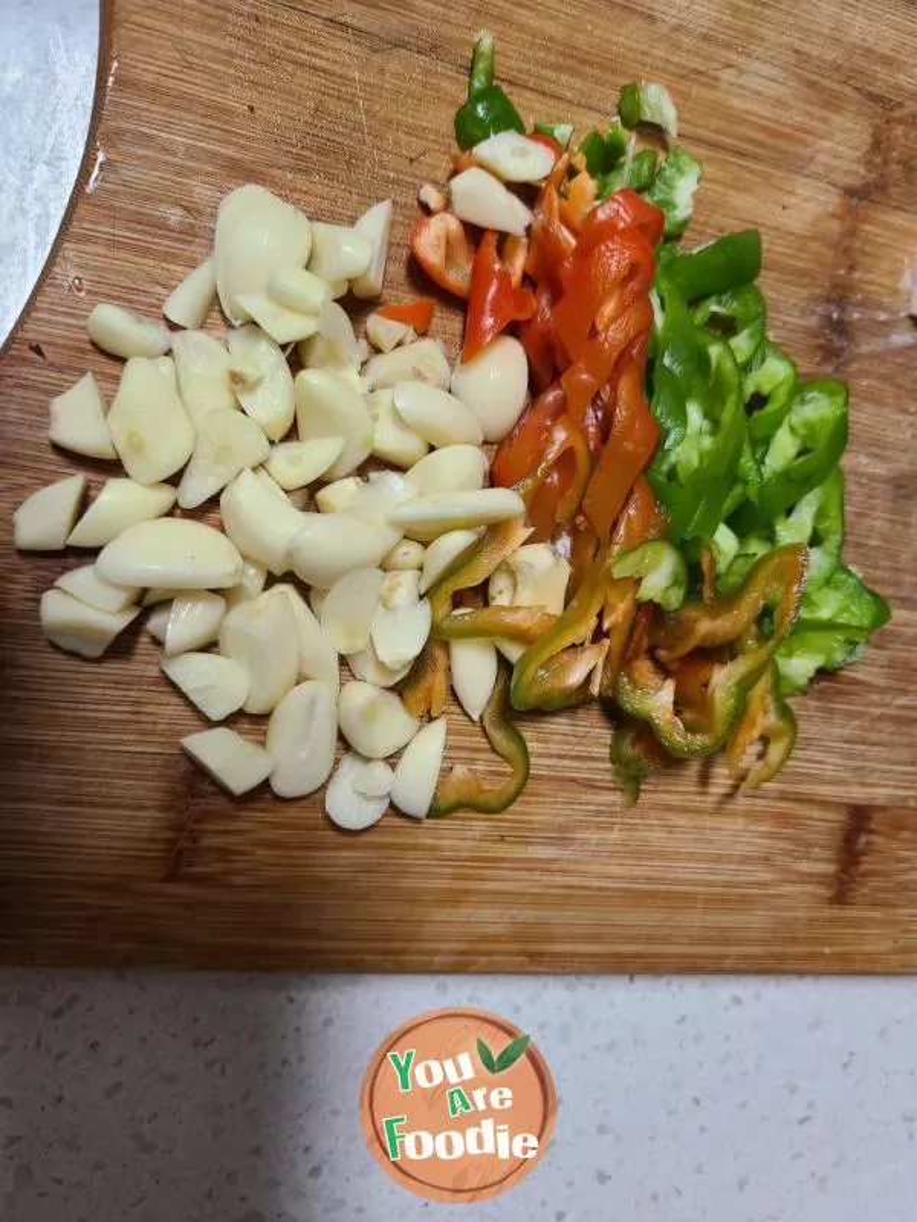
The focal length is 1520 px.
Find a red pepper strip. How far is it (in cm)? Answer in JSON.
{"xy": [622, 451], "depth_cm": 30.1}
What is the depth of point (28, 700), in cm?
28.6
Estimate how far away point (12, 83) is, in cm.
33.2
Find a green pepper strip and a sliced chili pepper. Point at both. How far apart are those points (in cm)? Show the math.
Green pepper strip: pixel (725, 675), depth ≈ 31.4 cm
Sliced chili pepper: pixel (505, 747), depth ≈ 31.1 cm
Gap across the image ≈ 4.8 cm
Depth gap = 31.4 − 31.1 = 0.3 cm
Distance = √(gap across the image² + depth gap²) = √(4.8² + 0.3²) = 4.8 cm
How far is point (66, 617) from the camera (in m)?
0.281
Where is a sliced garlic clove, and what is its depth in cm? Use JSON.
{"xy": [170, 556], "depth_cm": 28.2}
